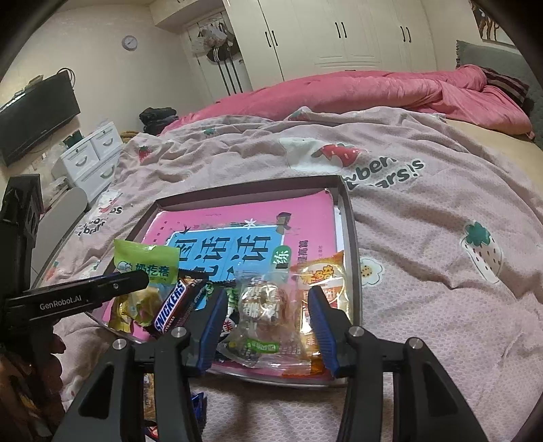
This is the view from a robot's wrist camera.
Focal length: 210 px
point [205, 112] z distance from camera = 73.3 cm
est. distance point [192, 88] to point [288, 207] = 331.0 cm
deeper of point [335, 221] and point [235, 363] = point [335, 221]
